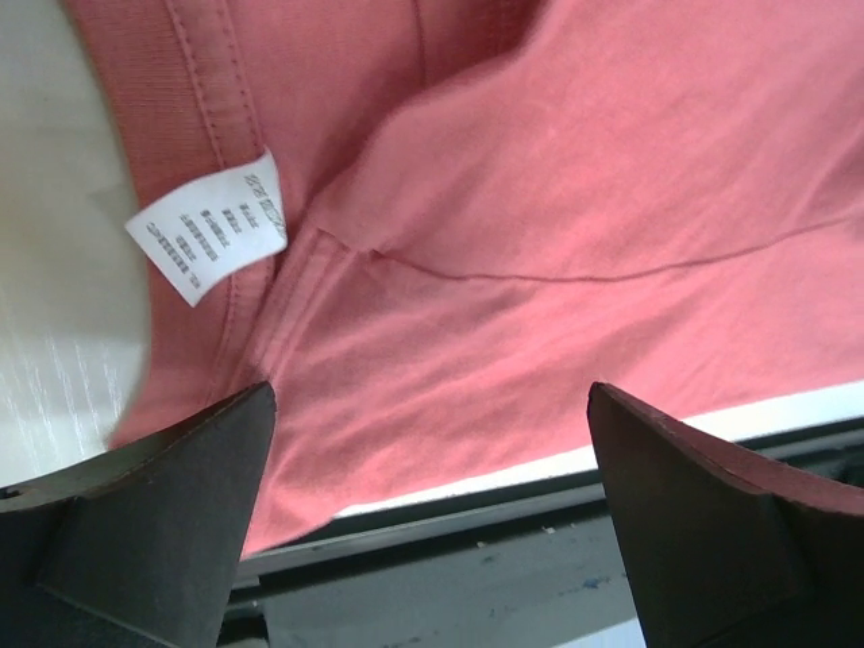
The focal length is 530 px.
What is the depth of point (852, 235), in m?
0.210
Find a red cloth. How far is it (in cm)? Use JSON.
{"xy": [554, 196], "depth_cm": 15.1}
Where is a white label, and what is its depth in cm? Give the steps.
Location: (218, 223)
Edges: (156, 265), (278, 188)
Size in the image = sqrt((278 - 156)^2 + (265 - 188)^2) = 144 px
Physical size: about 3.3 cm
Distance from the camera = focal length * physical size / size in the image = 530 * 3.3 / 144 = 12.1 cm
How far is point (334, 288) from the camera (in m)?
0.143
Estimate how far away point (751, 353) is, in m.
0.238
